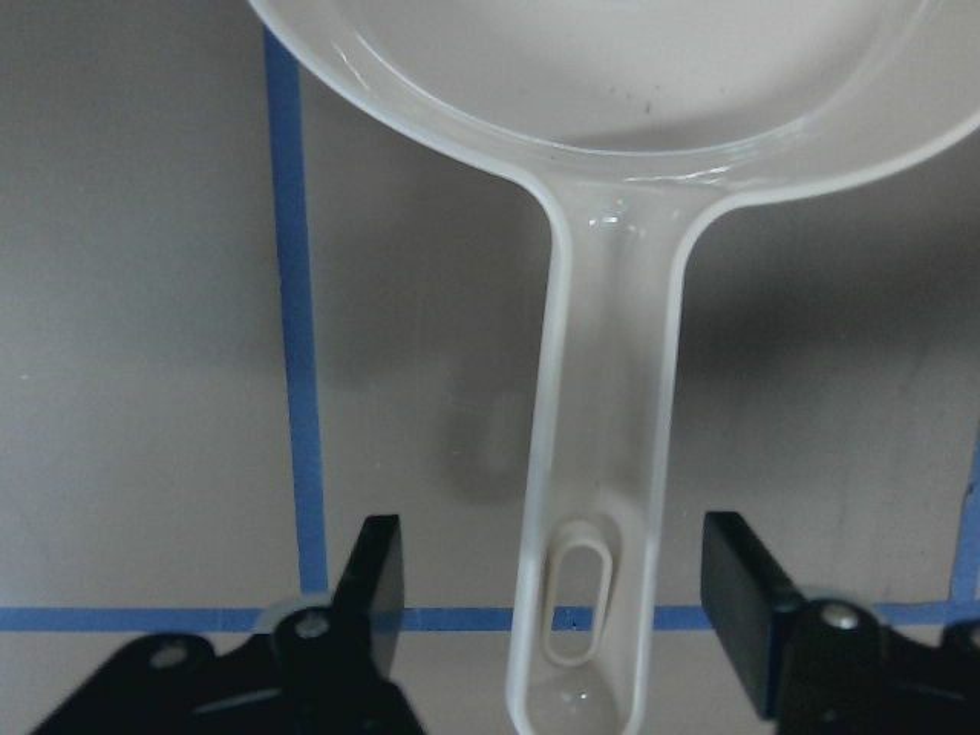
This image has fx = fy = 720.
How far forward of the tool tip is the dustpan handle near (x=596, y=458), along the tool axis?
0.7 in
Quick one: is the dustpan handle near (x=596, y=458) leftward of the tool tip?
nope
